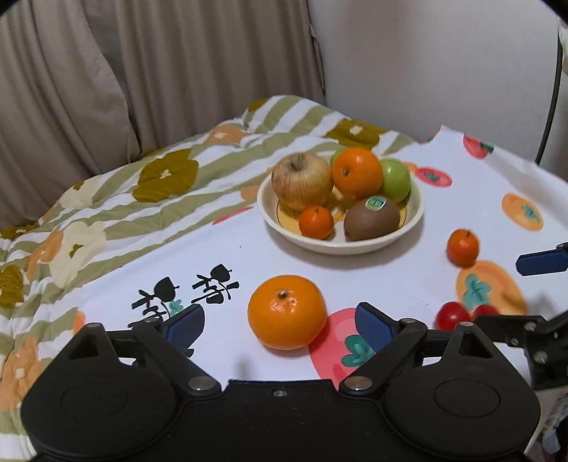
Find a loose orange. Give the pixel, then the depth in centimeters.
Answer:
[287, 312], 18.5 centimeters

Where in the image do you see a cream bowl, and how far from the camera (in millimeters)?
(340, 245), 235 millimeters

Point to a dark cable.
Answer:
(555, 89)

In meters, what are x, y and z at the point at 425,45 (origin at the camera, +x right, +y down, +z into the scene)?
(0.537, -0.748, 0.656)

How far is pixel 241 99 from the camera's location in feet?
4.013

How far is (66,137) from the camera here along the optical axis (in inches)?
33.26

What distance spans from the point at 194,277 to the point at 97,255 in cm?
54.9

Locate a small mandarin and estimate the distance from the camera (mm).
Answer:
[462, 247], 223 mm

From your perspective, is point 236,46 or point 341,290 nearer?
point 341,290

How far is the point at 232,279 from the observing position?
0.273 metres

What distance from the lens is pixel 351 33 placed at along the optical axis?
2.988 feet

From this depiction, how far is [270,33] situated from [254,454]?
1525 millimetres

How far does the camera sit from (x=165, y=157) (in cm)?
88.3

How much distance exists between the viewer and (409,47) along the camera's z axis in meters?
0.722

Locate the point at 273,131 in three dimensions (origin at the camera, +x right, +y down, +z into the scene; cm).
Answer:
(-2.9, -48.5, 104.5)

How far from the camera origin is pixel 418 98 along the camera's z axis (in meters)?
0.842

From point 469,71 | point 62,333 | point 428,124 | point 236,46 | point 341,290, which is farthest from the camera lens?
point 236,46

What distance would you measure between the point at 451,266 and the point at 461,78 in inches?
33.23

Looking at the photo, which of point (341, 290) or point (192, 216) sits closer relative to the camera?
point (341, 290)

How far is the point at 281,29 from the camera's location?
41.23 inches

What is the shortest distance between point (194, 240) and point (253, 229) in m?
0.080
